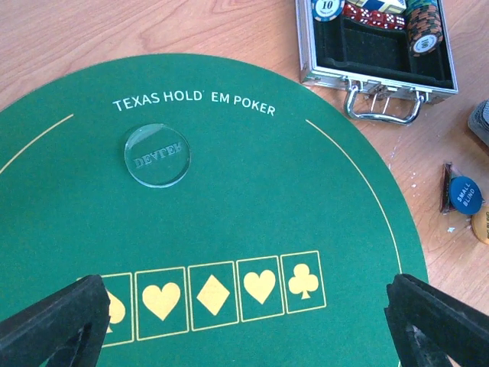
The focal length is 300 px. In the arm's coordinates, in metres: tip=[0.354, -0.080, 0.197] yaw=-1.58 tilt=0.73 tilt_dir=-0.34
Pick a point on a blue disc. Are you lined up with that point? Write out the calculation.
Blue disc: pixel (466, 196)
Where the gripper would land if lowered straight down: (188, 273)
Error right in the image ≈ 0.331 m
Error up in the image ≈ 0.087 m
Image right, in the arm's axes = (cos(yaw), sin(yaw)) = (cos(-1.58), sin(-1.58)) = (-0.009, -1.000)
Image up, in the arm's axes = (-sin(yaw), cos(yaw)) = (1.000, -0.009)
Move = error right × image right + error up × image up = 0.331 × (-0.009, -1.000) + 0.087 × (1.000, -0.009) = (0.084, -0.332) m
Target = tip + move = (0.354, -0.080) + (0.084, -0.332) = (0.438, -0.412) m
Length of the move = √(0.084² + (-0.332)²) = 0.342 m
Lined up (within 0.02 m)? 0.342 ≥ 0.02, so no
